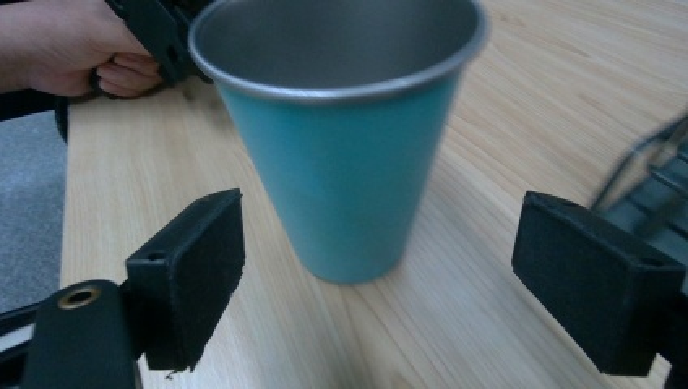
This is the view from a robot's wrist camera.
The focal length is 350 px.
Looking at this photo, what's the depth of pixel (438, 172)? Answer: Roughly 21.6 cm.
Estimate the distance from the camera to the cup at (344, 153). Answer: Roughly 10.2 cm.
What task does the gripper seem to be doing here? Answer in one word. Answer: Grasping
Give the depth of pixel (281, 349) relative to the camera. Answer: Roughly 15.0 cm.
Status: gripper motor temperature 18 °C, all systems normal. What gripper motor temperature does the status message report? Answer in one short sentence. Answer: The reported gripper motor temperature is 18 °C.
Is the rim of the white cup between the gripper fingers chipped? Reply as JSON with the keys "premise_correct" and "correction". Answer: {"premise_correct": false, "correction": "The cup between the gripper fingers is teal, not white."}
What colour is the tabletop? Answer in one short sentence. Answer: The tabletop is a light wood colour.
